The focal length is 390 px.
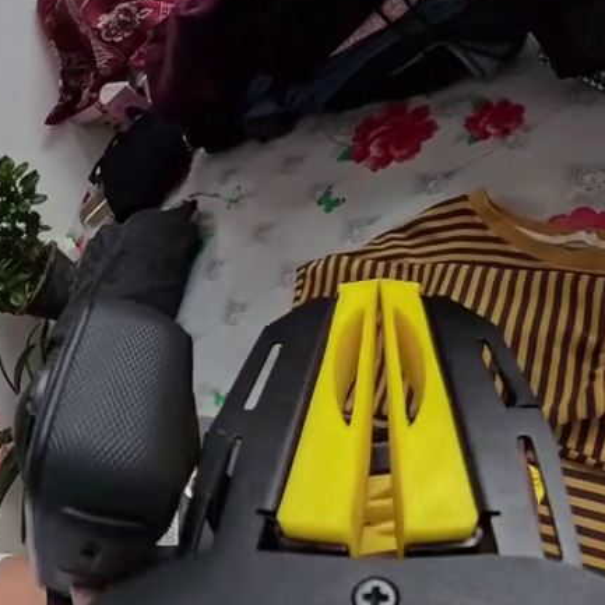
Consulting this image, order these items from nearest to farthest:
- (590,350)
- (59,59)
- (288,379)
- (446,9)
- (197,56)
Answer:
(288,379)
(590,350)
(446,9)
(197,56)
(59,59)

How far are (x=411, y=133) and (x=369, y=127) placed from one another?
0.071 m

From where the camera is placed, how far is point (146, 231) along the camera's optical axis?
59.9 cm

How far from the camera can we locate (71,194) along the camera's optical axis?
41.42 inches

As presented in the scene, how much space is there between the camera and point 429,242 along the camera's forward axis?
1.157 ft

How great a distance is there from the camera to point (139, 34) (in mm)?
823

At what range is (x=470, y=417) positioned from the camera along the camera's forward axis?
7.1 centimetres

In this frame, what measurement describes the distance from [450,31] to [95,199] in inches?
34.68

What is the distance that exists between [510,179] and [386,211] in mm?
136

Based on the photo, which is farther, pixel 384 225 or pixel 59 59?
pixel 59 59

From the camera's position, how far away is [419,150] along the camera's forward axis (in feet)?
1.346

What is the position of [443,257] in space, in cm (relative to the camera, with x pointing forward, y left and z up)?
(33.8, -12.8, 4.1)

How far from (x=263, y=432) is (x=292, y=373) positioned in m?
0.016

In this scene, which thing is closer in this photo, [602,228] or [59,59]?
[602,228]

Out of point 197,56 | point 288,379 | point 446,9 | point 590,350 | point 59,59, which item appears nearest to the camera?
point 288,379

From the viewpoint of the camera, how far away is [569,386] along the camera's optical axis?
222 mm

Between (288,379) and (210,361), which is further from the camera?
(210,361)

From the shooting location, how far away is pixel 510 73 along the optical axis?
36.6 centimetres

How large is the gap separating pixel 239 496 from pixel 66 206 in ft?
4.049

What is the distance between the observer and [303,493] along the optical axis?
0.065 meters

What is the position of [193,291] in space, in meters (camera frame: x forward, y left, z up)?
(0.584, 0.165, 0.016)

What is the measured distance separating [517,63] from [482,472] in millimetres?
487

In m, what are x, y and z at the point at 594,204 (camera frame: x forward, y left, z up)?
(0.264, -0.244, 0.083)
